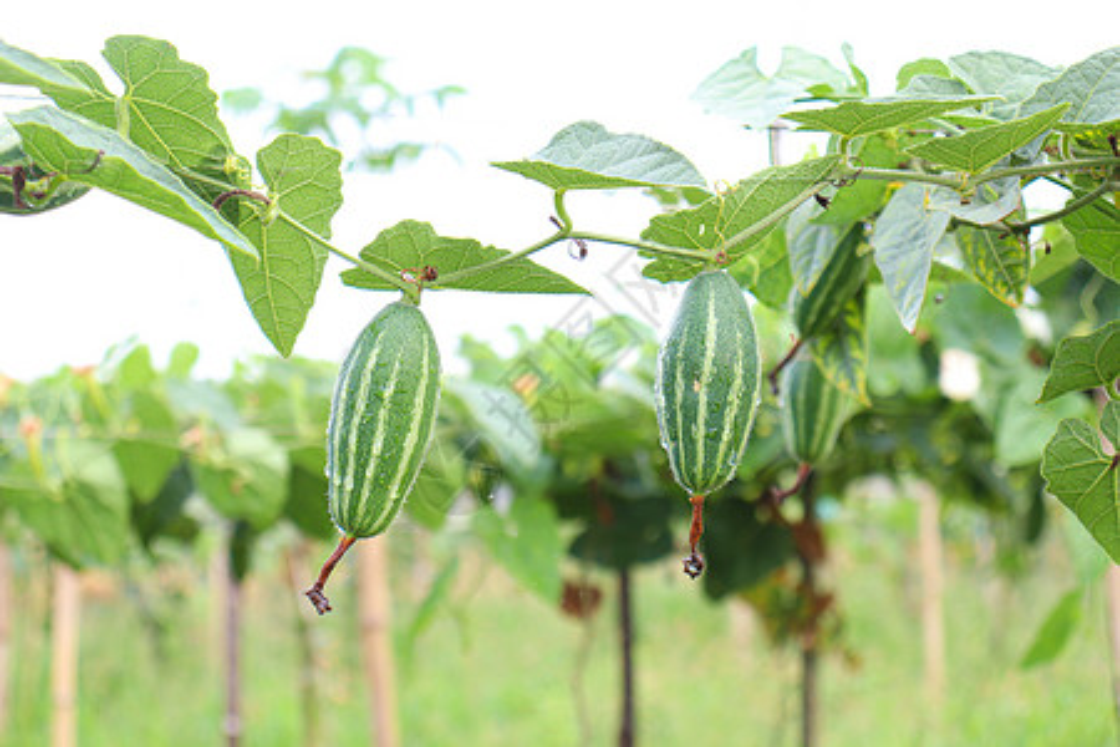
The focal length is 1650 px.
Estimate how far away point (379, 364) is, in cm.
49.0
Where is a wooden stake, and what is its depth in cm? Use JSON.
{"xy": [932, 593], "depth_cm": 258.7}
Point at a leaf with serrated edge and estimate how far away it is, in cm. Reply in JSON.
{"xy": [118, 170], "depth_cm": 44.9}
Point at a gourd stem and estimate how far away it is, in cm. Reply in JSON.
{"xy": [327, 573], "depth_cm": 46.9}
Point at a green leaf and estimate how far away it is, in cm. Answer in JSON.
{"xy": [449, 260], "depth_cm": 52.1}
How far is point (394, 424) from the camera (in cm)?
48.6
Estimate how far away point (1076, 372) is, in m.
0.570
